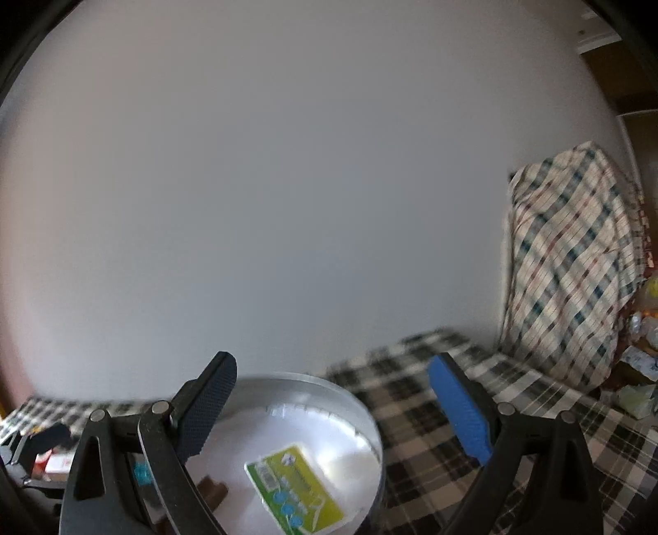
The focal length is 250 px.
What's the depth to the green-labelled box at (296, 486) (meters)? 0.134 meters
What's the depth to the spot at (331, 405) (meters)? 0.249 meters
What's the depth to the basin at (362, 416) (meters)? 0.199 meters
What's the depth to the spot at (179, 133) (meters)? 0.302 meters
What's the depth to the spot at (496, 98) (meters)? 0.402 meters
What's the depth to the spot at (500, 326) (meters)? 0.474 meters
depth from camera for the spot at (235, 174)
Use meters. 0.336 meters
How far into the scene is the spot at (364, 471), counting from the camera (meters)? 0.173 meters
